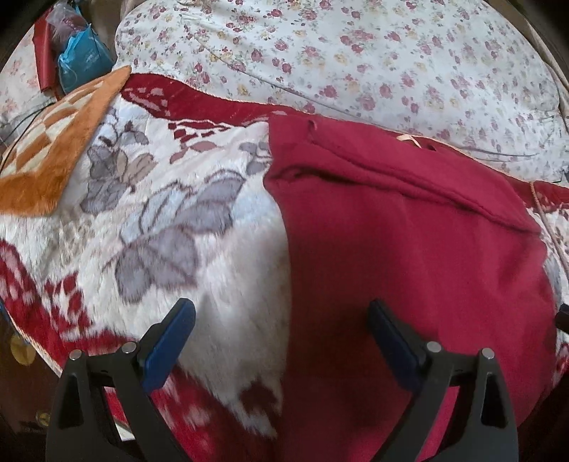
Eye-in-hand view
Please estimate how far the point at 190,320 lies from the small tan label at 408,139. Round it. In the real scene, the point at 190,320 and the small tan label at 408,139 are separated by 37 centimeters, point to point.
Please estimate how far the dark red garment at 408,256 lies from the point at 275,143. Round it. In the real scene, the dark red garment at 408,256 and the point at 275,143 are separated by 15 centimeters, point to point.
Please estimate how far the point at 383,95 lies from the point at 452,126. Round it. In the real scene, the point at 383,95 and the point at 452,126 are separated by 17 centimeters, point to point.
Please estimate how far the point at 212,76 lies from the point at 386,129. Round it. In the real scene, the point at 212,76 and the point at 386,129 are separated by 37 centimeters, point to point.
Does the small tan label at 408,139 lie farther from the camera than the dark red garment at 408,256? Yep
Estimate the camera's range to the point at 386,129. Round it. The point at 386,129 has a depth from the camera of 36 centimeters.
